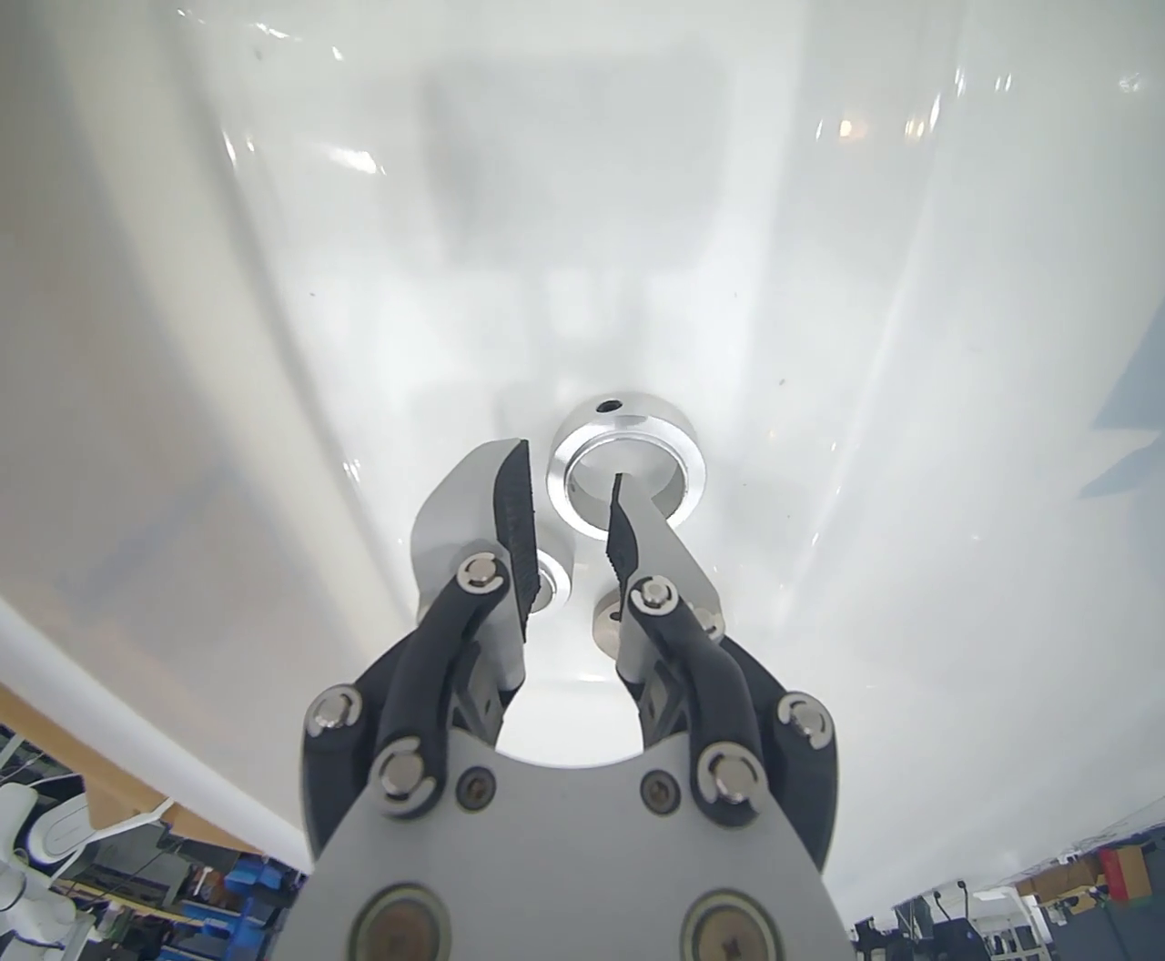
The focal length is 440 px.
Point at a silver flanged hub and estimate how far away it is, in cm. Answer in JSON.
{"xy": [608, 435], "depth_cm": 13.2}
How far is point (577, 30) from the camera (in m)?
0.09
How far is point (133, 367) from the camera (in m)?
0.12
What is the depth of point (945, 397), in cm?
12.4
